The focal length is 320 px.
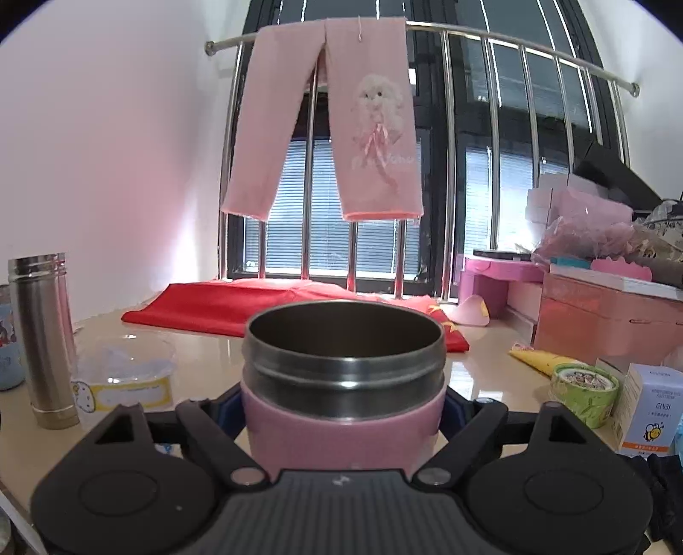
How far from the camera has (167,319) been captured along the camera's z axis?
0.532 m

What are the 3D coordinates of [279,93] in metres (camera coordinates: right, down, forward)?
(-0.176, -0.581, 0.715)

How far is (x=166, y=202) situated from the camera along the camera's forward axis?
781mm

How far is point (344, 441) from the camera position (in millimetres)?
86

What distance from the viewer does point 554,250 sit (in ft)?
1.457

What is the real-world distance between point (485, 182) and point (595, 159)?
36.9 centimetres

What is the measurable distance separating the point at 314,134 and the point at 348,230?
0.984ft

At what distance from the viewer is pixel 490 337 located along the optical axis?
0.527 metres

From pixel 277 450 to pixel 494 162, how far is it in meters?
0.904

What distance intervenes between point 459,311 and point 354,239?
0.339 m

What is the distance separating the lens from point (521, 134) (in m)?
0.747

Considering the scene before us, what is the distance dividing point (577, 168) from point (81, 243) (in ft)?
3.973

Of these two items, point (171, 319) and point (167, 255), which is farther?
point (167, 255)

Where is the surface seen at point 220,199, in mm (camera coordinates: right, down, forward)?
(-413, -356, 963)

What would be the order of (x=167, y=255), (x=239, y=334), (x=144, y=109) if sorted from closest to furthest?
(x=239, y=334)
(x=144, y=109)
(x=167, y=255)

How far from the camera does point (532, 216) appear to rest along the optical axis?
68.5 cm

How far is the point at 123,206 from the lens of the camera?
0.612m

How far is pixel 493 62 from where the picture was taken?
691 millimetres

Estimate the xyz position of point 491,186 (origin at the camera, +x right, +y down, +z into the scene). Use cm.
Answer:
(41.0, -33.0, 77.1)

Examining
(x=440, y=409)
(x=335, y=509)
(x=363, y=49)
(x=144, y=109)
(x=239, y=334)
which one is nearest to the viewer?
(x=335, y=509)

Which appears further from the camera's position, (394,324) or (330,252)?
(330,252)

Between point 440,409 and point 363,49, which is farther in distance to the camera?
point 363,49

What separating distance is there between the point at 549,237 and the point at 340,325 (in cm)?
48.2
